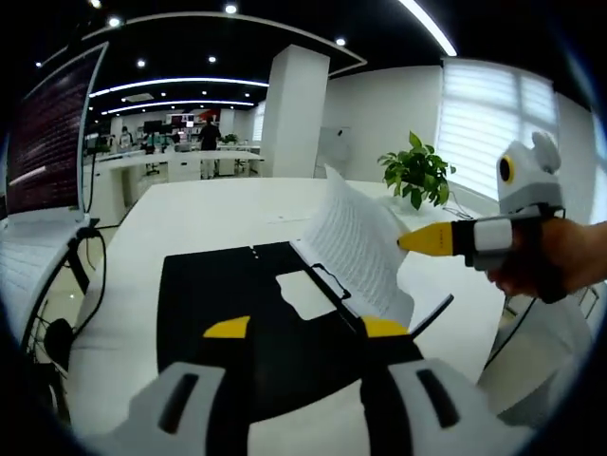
Operator: Is the surface at column 158, row 97 set back farther from the camera than the potted plant at column 418, row 170?
Robot: yes
Operator: What's the depth to the surface at column 413, row 294? Report lengths in metres.
Robot: around 0.30 m
Operator: What's the length of the vector from the surface at column 221, row 119 to the surface at column 158, row 97? Report lengths in metres.
Robot: around 2.50 m
Operator: So how far away from us is the surface at column 405, row 157 in this picture? Report lengths in metres.
Robot: around 0.84 m
Operator: Find the depth of the surface at column 182, row 120. Report lengths in metres.
Robot: around 3.64 m
Operator: hey which is further back, the surface at column 283, row 98 or the surface at column 148, row 142
Robot: the surface at column 148, row 142
Operator: Tell me the distance from the viewpoint to the surface at column 221, row 119. Report lengths in metres.
Robot: around 5.77 m
